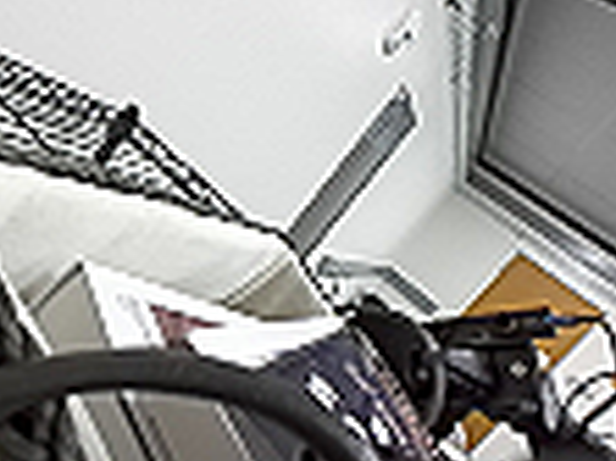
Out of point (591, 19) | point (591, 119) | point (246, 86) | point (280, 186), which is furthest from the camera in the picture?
point (591, 119)

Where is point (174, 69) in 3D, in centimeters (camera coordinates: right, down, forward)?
(-22.6, -27.4, 83.3)

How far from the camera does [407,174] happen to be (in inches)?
107.62

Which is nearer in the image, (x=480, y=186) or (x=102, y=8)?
(x=102, y=8)

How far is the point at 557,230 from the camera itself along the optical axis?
3997 millimetres

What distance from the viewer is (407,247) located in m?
4.14

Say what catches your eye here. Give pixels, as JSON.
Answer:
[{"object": "dark loop handle", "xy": [102, 380]}]

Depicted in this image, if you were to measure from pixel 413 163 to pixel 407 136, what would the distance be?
43.1cm

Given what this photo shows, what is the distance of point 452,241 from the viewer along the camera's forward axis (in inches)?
162.06

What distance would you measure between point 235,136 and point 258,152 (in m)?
0.14

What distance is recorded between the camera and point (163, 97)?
856 millimetres

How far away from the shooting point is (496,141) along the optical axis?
3850 mm

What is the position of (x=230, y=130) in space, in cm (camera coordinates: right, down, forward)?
(-17.2, -22.0, 109.4)

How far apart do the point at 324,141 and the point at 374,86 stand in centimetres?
22.5

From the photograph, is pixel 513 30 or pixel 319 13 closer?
pixel 319 13

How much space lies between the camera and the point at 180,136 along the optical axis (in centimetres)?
96.2

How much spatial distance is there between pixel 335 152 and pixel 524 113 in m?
1.91

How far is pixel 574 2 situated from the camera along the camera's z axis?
2.03 metres
